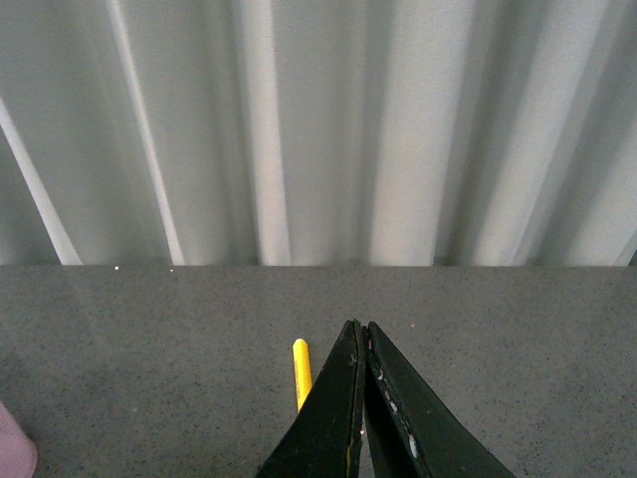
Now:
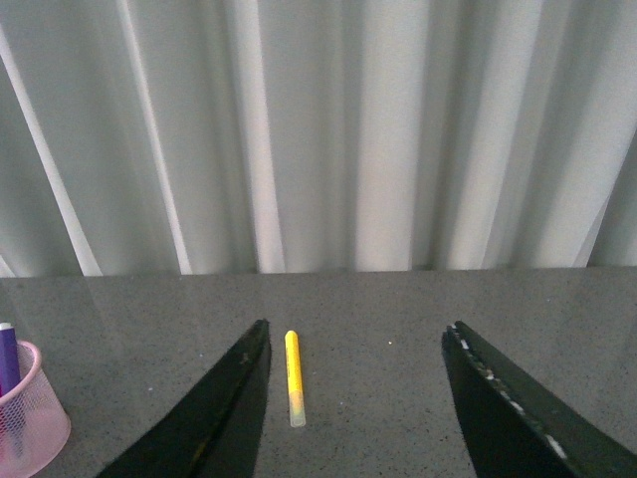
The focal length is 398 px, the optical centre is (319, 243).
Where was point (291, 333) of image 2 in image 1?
[299, 341]
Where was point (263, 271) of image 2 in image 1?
[265, 263]
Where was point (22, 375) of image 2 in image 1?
out of view
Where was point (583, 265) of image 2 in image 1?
[625, 264]
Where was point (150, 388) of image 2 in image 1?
[134, 409]
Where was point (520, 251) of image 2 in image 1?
[552, 246]
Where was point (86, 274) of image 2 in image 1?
[63, 262]
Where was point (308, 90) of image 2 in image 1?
[324, 53]
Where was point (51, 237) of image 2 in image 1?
[23, 220]
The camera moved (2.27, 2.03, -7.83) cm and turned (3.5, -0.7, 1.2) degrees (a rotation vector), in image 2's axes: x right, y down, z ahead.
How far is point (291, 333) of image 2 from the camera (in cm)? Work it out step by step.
In image 1: (299, 341)
Lens distortion: small
Corrected for the turn = (299, 341) rotated by (-3.5, 0.7, -1.2) degrees = (306, 368)
Disparity in y = 368 - 333 = 35 px
Pixels from centre = 368 - 243 = 125 px
Depth = (focal length × move down - pixels from centre × move ahead) / disparity = (398 × 2.03 - 125 × (-7.83)) / 35 = (807.94 - (-978.75)) / 35 = 1786.69 / 35 = 51.0 cm
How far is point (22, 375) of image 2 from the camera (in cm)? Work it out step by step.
In image 1: out of view, so can't triangulate
Depth ≈ 37.4 cm
